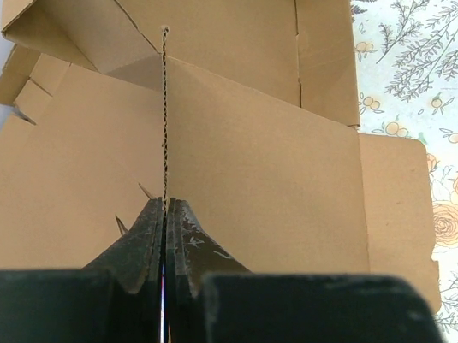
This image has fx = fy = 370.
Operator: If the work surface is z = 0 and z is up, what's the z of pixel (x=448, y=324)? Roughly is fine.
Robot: Its height is 0 cm.
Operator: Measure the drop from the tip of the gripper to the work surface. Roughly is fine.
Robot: The drop is 28 cm.
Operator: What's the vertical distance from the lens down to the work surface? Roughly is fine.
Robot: It's 41 cm up.
